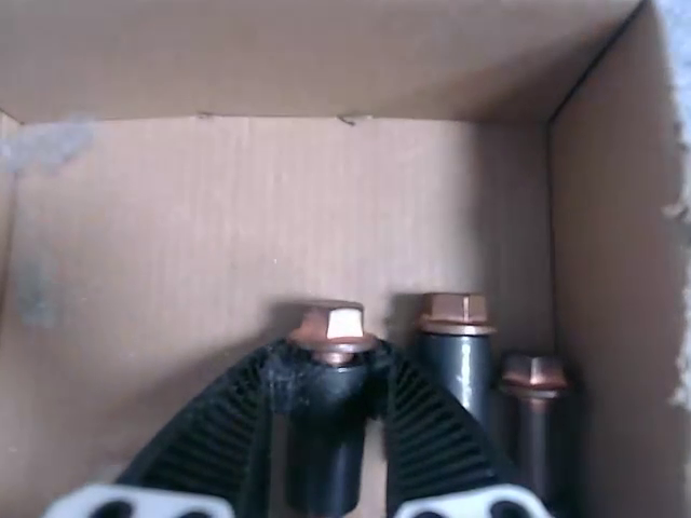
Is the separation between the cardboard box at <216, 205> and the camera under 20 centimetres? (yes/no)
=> yes
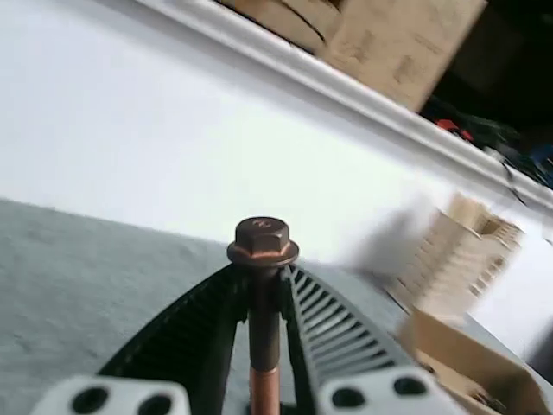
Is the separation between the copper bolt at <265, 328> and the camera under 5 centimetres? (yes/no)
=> no
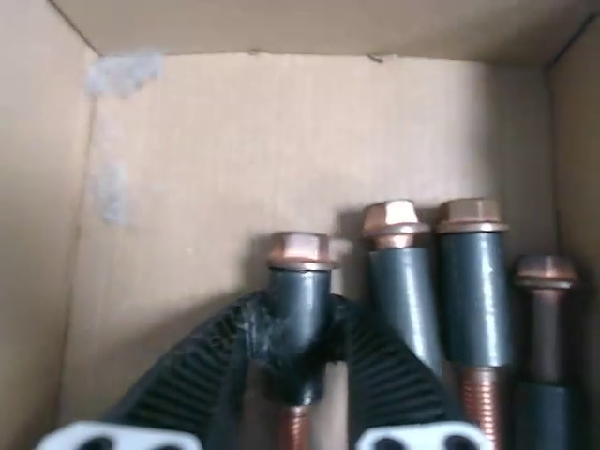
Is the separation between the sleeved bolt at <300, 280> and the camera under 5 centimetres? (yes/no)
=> no
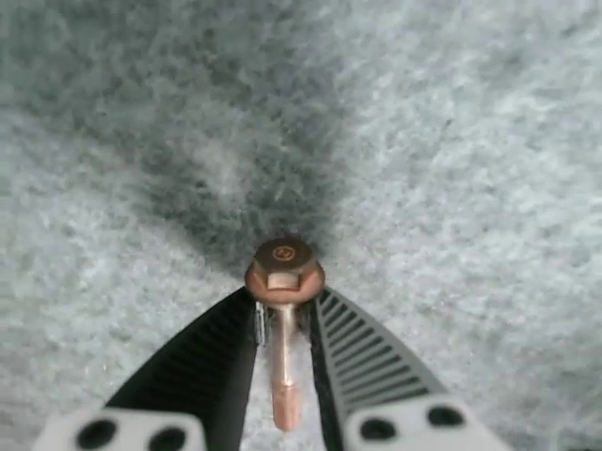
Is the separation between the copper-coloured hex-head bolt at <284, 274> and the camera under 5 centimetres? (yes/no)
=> no
